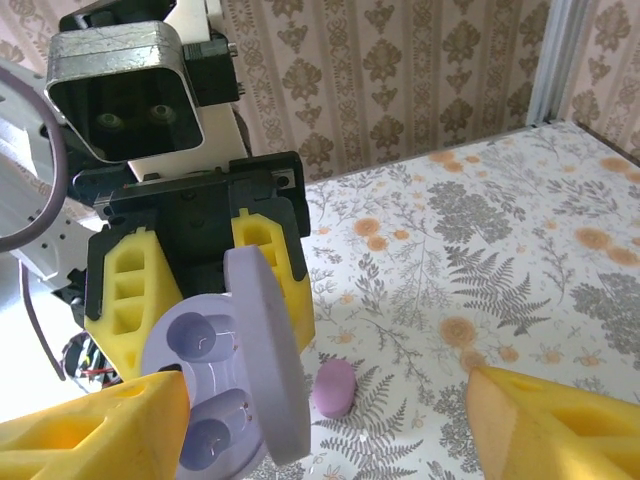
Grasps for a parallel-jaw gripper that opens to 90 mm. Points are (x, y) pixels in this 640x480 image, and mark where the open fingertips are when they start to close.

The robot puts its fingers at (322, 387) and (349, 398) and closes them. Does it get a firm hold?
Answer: No

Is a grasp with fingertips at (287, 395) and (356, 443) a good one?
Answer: No

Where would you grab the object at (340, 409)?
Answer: [[309, 386], [365, 398]]

